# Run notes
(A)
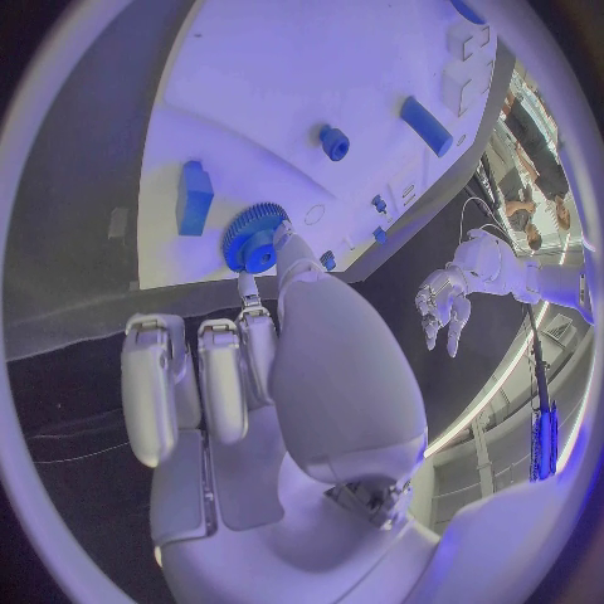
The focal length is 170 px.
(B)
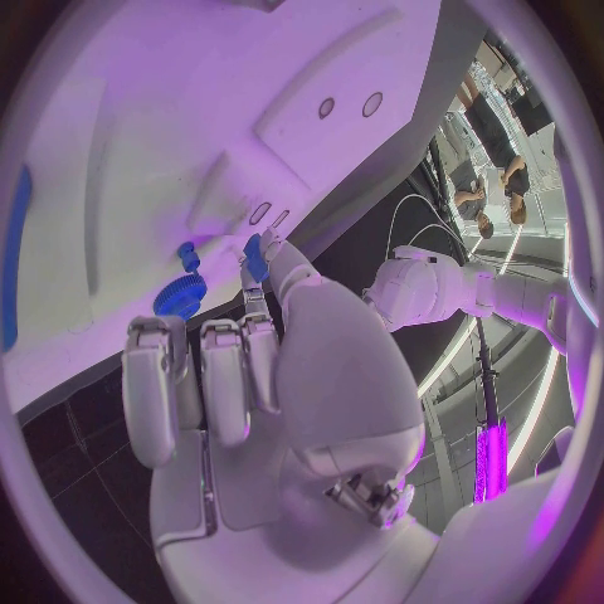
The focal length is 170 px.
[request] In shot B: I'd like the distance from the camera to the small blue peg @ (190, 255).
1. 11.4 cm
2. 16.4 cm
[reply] 1. 11.4 cm
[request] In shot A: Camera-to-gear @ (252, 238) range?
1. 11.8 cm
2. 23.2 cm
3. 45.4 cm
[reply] 1. 11.8 cm
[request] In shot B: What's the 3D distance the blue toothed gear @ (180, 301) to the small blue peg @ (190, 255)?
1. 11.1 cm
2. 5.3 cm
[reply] 2. 5.3 cm
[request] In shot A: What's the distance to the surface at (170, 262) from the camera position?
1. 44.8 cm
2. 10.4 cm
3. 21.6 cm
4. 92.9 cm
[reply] 2. 10.4 cm
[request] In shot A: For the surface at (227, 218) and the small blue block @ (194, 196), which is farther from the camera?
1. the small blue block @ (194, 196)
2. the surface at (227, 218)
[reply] 2. the surface at (227, 218)
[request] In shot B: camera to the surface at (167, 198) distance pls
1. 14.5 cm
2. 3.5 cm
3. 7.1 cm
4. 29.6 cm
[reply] 3. 7.1 cm
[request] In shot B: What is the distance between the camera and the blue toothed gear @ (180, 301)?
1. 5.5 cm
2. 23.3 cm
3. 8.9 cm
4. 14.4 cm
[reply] 4. 14.4 cm
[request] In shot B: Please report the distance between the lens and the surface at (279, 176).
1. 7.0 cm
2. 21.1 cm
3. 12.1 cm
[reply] 3. 12.1 cm
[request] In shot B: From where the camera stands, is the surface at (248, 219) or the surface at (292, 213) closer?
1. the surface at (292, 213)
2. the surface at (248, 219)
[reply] 2. the surface at (248, 219)
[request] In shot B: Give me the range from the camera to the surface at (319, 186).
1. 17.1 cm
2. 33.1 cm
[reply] 1. 17.1 cm
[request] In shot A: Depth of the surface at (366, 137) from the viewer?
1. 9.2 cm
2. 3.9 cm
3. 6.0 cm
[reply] 1. 9.2 cm
